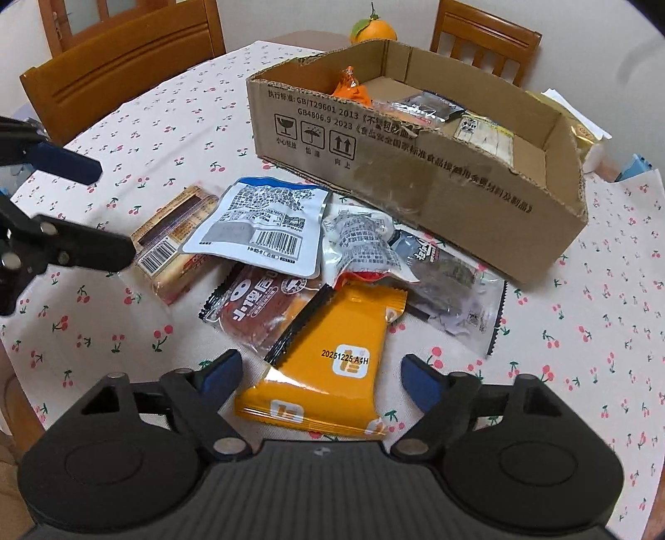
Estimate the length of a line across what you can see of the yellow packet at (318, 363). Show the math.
Physical size: about 6.2 cm
Endpoints: (308, 430), (327, 304)
Apparent size = sqrt((327 - 308)^2 + (430 - 304)^2) = 127 px
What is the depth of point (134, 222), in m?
0.211
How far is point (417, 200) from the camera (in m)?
0.192
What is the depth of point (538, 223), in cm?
14.8
